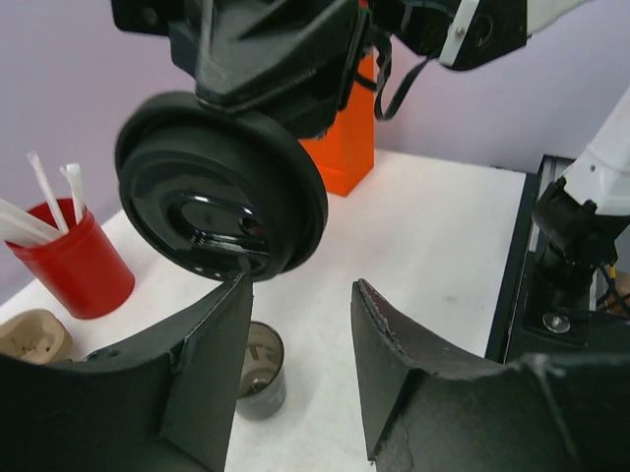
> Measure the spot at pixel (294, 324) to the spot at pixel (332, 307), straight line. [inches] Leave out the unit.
2.3
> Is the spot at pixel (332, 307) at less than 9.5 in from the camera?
No.
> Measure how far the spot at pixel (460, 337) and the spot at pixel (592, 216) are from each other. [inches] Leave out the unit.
7.8
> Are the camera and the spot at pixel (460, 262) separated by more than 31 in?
No.
